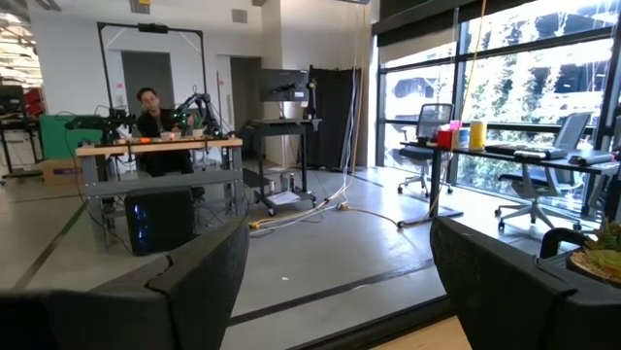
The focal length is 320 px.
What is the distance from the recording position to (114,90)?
12.946 ft

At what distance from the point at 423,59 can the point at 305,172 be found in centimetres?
206.1

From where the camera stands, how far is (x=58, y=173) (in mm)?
3751

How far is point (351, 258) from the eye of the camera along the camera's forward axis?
220.8 cm

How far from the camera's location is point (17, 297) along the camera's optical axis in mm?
35

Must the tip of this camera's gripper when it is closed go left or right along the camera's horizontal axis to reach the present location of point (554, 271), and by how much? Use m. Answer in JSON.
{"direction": "right", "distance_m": 0.043}

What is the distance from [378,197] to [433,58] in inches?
72.05

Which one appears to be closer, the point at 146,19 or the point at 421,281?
the point at 421,281

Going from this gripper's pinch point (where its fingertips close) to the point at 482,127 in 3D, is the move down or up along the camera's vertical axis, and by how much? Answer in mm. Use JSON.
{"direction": "up", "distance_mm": 376}

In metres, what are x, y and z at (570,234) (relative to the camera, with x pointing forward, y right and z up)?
(0.561, 0.464, -0.102)

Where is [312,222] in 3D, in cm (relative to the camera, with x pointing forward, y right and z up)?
(285.0, -0.3, -39.7)

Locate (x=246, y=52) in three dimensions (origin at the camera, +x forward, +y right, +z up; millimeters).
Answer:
(4504, -955, 1812)

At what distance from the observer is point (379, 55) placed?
14.495ft

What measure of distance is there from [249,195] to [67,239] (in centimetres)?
164.9

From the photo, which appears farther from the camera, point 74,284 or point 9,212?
point 9,212

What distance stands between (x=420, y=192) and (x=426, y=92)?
1299 millimetres

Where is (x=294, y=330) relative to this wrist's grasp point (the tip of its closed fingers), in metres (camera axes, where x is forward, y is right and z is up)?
(1.416, -0.102, -0.720)

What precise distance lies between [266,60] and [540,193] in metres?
3.633

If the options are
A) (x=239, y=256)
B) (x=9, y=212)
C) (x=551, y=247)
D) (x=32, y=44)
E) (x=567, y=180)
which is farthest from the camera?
(x=32, y=44)

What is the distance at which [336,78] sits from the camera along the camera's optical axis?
13.686 ft

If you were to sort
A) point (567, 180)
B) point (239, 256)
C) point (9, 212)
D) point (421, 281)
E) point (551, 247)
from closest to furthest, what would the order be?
point (239, 256) < point (551, 247) < point (421, 281) < point (567, 180) < point (9, 212)

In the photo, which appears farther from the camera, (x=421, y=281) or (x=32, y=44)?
(x=32, y=44)

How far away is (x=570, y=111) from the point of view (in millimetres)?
2705

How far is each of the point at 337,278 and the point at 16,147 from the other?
14.239ft

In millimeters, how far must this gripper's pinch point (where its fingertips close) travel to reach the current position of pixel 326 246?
2329

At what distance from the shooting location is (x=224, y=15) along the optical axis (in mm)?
4292

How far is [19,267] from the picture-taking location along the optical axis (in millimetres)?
2134
